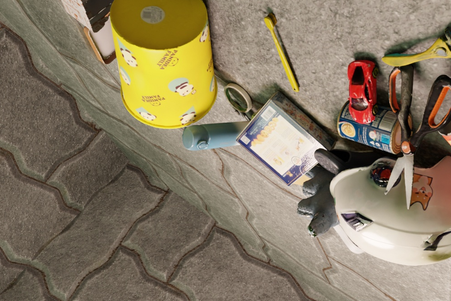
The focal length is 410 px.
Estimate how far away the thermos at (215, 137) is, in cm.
104.5
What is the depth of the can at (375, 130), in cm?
73.3
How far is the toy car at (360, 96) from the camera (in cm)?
68.3
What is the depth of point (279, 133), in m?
0.965
